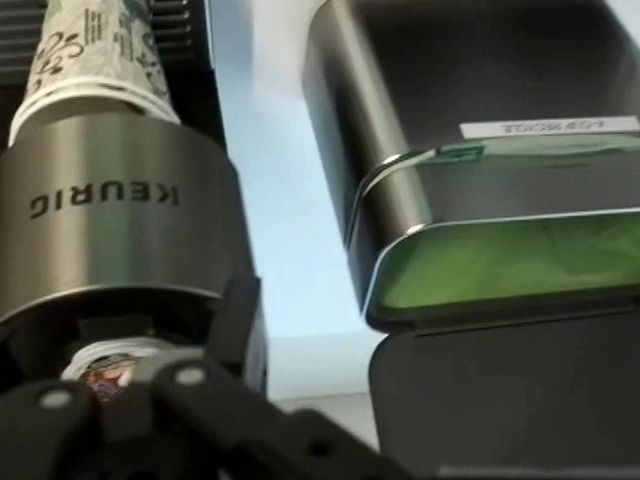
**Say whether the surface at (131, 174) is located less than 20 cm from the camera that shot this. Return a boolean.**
False

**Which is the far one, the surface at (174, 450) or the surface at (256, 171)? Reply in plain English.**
It would be the surface at (256, 171).

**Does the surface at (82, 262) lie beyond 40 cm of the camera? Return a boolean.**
False

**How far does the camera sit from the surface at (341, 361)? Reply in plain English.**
Estimated at 99 cm.

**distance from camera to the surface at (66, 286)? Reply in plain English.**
The surface at (66, 286) sits about 26 cm away.

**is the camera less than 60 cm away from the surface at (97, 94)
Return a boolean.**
True

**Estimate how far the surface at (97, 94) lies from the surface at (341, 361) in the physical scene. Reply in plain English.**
Looks like 69 cm.

